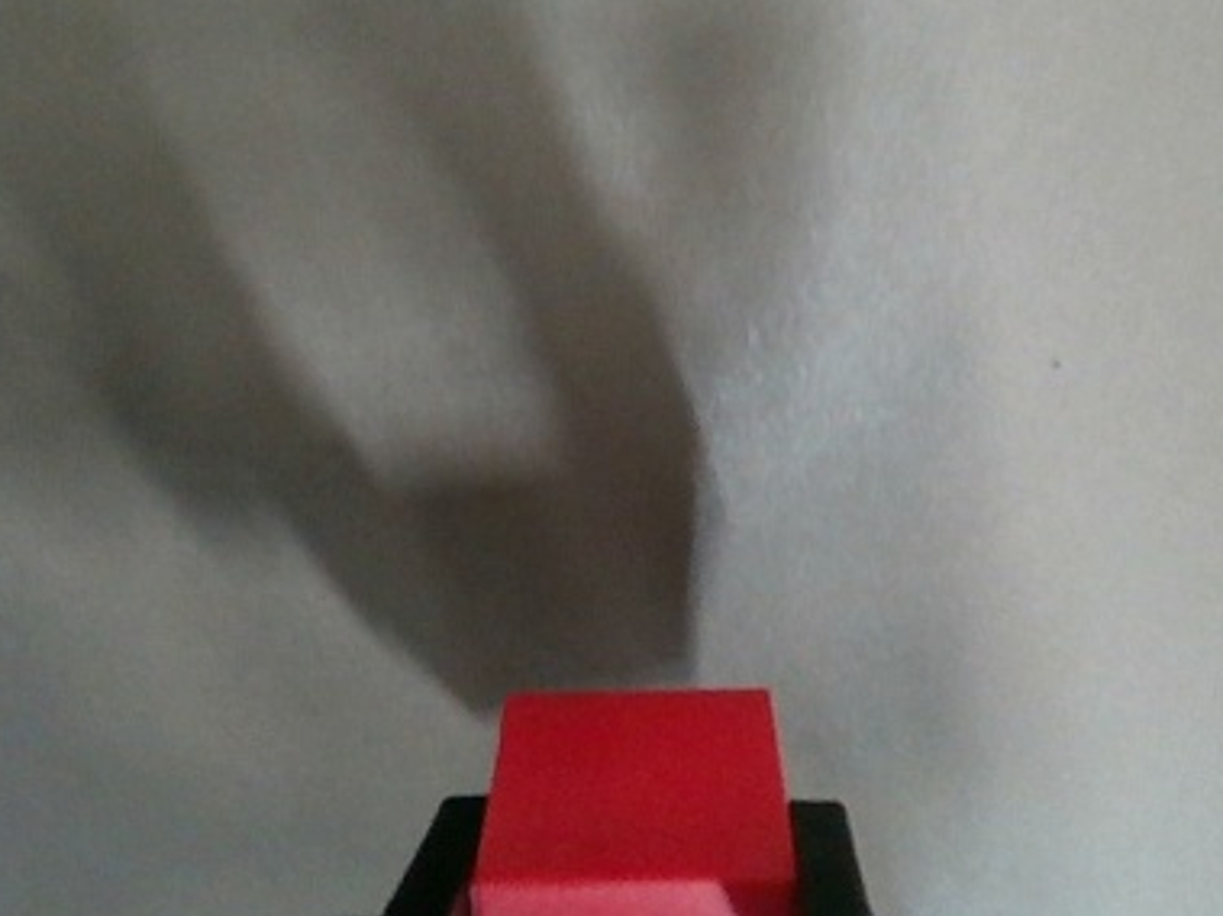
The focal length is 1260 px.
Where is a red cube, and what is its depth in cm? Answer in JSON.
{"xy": [630, 891], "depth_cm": 13.6}
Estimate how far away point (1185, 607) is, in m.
0.205
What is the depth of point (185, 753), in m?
0.185
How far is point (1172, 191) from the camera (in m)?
0.161
